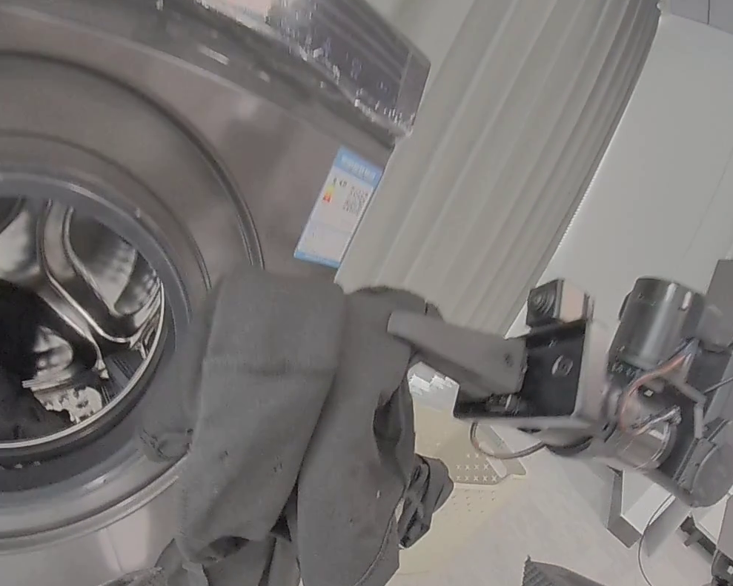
camera depth of the point at (338,90) (cm)	31
the point at (422,158) or the point at (464,187) in front	point at (422,158)
camera depth of the point at (105,337) (cm)	55
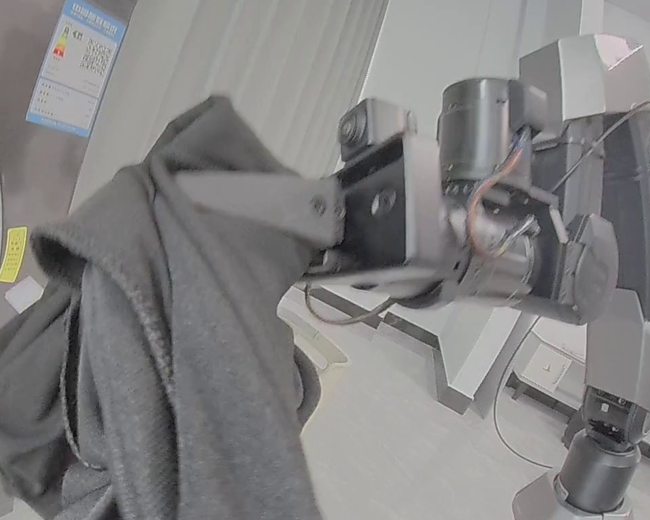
camera depth of the point at (111,143) (cm)	75
the point at (394,236) or the point at (415,72) in front	point at (394,236)
camera depth of the point at (109,127) (cm)	73
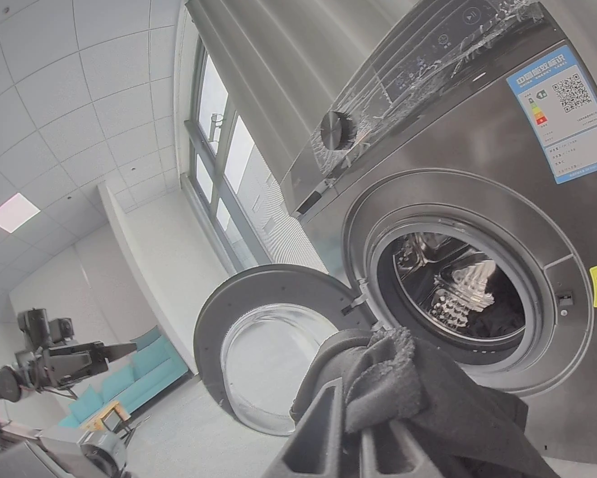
camera depth of the point at (436,185) (cm)	25
the point at (145,257) or the point at (377,68) in front	point at (377,68)
camera depth of the point at (372,253) (cm)	42
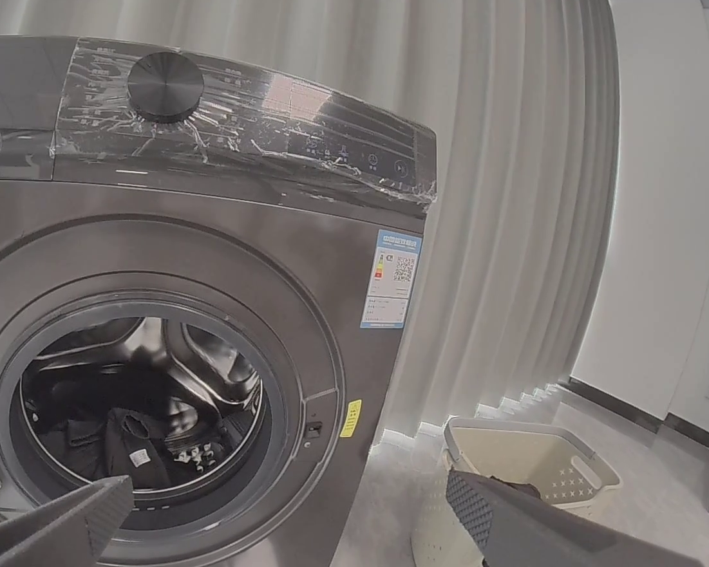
camera depth of the point at (411,17) (cm)	83
the point at (456,293) or the point at (280,120) in front	point at (280,120)
camera depth of the point at (78,185) (cm)	20
